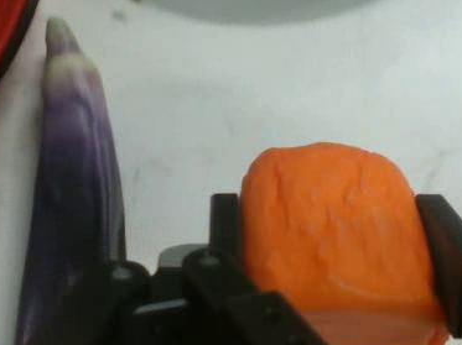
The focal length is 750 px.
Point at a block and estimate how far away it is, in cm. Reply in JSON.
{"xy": [333, 229], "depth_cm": 15.9}
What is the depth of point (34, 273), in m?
0.27
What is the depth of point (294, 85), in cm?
29.6
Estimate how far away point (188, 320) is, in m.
0.13
